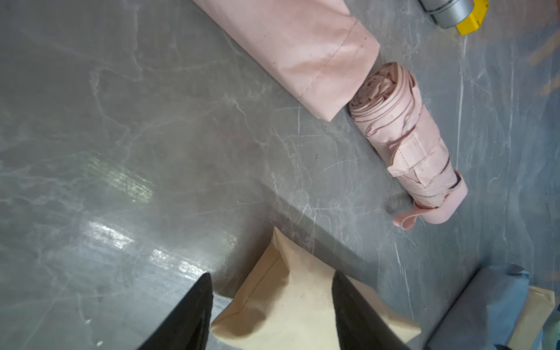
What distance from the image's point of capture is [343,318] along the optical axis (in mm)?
82

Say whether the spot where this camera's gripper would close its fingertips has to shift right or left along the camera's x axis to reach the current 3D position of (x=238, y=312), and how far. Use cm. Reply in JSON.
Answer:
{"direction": "left", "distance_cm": 2.3}

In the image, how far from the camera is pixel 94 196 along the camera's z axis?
4.39 inches

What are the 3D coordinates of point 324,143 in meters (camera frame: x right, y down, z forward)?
(0.043, -0.022, 0.166)

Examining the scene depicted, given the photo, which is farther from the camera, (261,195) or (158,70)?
(261,195)

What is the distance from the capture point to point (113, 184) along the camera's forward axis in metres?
0.11

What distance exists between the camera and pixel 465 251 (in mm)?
277

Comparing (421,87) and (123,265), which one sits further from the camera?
(421,87)

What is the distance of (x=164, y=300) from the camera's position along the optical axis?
0.13 metres

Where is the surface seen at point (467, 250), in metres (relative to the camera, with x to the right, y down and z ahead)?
(0.278, 0.105, 0.280)

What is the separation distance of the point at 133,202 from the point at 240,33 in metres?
0.11

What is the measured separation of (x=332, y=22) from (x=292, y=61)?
4.2 cm

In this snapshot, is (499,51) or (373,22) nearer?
(373,22)

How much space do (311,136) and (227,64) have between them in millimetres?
79

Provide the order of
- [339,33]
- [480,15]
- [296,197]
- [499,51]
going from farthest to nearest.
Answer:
[499,51], [480,15], [296,197], [339,33]

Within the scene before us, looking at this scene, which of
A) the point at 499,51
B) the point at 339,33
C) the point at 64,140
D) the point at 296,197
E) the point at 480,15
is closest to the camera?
the point at 64,140

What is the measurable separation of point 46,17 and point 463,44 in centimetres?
35.3

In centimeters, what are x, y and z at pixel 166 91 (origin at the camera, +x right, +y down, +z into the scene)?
(-6.5, -4.6, 11.8)

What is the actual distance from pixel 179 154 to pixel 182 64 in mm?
51

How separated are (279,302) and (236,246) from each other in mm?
48

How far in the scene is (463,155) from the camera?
246 mm

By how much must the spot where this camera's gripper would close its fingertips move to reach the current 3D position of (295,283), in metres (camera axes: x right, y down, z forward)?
(0.013, 0.013, 0.024)

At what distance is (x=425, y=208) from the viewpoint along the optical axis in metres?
0.20

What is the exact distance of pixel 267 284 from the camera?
0.12m

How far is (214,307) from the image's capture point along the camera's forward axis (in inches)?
5.78

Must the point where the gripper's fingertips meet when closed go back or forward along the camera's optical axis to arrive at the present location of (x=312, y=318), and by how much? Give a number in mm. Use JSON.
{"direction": "forward", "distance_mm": 30}

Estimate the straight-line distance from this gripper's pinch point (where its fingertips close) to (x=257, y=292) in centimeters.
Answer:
3.9
